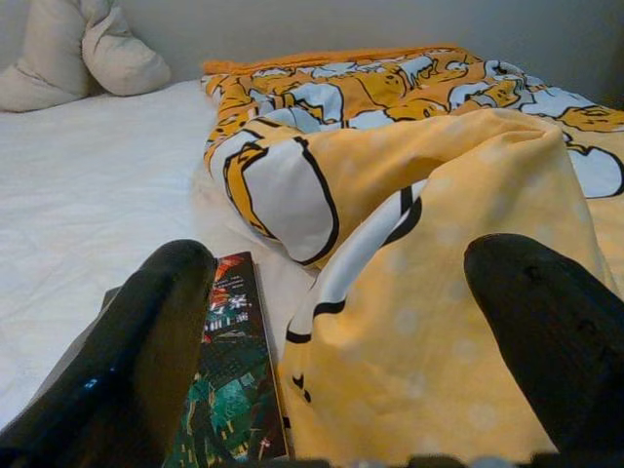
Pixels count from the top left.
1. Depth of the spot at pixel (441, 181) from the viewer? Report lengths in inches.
approximately 7.6 inches
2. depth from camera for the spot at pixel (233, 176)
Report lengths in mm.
approximately 392 millimetres
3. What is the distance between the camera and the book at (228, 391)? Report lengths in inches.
approximately 10.1 inches
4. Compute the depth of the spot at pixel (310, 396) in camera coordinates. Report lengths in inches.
approximately 8.0 inches
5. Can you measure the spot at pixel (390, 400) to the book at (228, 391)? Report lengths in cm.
approximately 12.9 centimetres
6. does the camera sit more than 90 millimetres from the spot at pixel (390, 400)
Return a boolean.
true
